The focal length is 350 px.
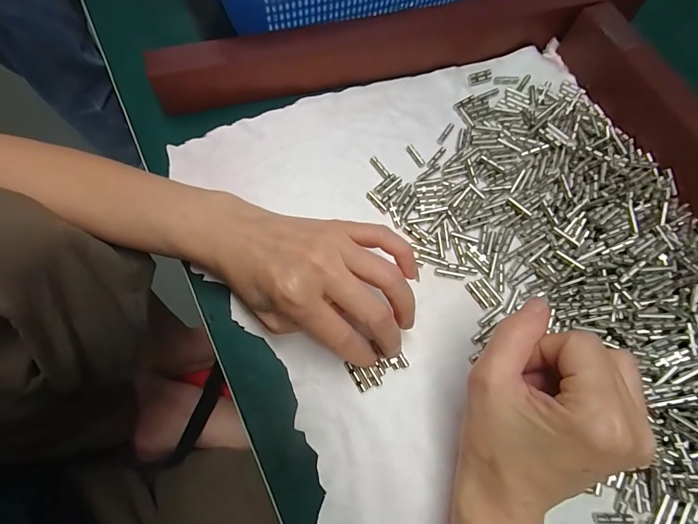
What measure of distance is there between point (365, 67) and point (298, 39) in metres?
0.06

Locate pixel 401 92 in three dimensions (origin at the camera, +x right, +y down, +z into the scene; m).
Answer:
(0.044, -0.143, 0.296)

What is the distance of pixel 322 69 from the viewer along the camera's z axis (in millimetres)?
282

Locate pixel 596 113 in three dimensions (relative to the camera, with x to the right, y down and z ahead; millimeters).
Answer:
(201, -120, 284)

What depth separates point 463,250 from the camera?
24.7cm

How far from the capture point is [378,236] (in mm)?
194

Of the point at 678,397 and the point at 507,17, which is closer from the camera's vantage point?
the point at 678,397

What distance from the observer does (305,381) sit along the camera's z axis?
0.715 feet

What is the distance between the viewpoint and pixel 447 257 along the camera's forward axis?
24.5cm

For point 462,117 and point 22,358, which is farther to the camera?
point 462,117

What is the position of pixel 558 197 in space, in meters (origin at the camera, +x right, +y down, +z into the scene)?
(0.153, -0.047, 0.256)

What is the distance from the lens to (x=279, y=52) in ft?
0.86

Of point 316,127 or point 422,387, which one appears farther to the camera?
point 316,127

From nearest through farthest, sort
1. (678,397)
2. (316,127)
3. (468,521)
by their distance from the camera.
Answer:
1. (468,521)
2. (678,397)
3. (316,127)

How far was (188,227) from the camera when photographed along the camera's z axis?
8.16 inches

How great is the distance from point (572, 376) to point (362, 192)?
0.576 ft

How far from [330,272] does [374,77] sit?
205 mm

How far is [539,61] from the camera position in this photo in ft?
1.00

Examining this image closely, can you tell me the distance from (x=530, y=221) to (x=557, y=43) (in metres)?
0.18

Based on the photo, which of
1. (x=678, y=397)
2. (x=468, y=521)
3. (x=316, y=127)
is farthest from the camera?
(x=316, y=127)

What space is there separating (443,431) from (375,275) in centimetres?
10.7

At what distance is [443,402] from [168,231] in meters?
0.19

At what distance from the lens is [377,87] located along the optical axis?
0.30 metres
